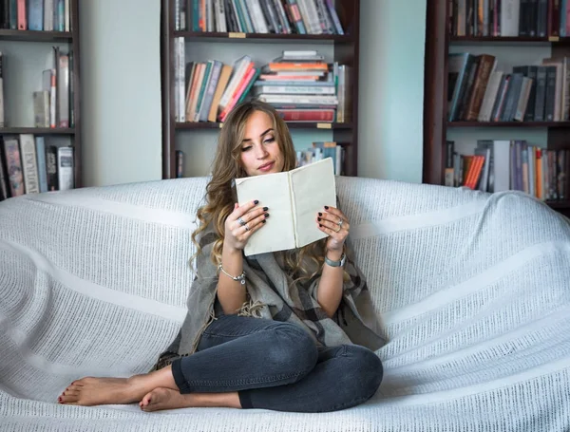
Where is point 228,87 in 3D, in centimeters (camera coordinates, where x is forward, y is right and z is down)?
(274, -21, -48)

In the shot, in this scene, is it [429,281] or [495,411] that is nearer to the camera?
[495,411]

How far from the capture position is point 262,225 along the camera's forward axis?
166 cm

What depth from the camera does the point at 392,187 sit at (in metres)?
2.10

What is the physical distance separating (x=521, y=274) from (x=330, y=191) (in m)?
0.58

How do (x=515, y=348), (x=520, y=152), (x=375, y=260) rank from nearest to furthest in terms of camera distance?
(x=515, y=348)
(x=375, y=260)
(x=520, y=152)

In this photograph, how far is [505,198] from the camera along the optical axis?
206 cm

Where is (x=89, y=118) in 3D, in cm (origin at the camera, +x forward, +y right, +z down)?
(272, -72, -36)

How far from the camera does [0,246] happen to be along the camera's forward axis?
1924mm

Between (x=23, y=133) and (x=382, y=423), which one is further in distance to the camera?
(x=23, y=133)

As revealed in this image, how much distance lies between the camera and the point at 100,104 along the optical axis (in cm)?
272

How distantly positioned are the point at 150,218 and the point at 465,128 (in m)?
1.62

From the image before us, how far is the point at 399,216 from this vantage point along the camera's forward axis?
2059mm

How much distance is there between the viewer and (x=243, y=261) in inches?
71.4

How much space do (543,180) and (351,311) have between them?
1.50 metres

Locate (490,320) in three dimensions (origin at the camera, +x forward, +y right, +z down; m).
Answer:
(1.84, 0.51, 0.26)

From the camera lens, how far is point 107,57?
270cm

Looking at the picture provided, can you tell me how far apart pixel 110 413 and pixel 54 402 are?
207mm

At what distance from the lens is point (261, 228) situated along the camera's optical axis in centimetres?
167

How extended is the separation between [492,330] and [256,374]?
66cm

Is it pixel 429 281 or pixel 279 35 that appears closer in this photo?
pixel 429 281

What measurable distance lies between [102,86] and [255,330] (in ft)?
4.68

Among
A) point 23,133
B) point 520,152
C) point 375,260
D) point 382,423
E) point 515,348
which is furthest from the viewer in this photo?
point 520,152
